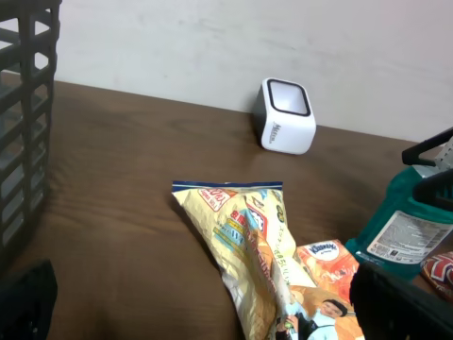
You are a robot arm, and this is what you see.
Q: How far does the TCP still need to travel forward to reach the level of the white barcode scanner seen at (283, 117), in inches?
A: 16.1 inches
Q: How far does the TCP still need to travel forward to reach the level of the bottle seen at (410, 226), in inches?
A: 6.4 inches
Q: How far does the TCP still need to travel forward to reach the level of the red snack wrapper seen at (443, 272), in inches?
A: 6.8 inches
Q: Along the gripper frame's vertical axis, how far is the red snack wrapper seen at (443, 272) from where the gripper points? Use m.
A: down 0.168 meters
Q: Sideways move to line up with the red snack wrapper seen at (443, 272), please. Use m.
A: right 0.257 meters
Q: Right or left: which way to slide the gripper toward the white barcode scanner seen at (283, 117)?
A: right
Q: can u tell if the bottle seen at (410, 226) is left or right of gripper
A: right
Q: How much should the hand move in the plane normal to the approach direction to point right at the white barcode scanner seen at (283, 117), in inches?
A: right 5.1 inches and down 2.7 inches
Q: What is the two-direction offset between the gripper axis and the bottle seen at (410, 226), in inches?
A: right 7.7 inches and down 3.9 inches
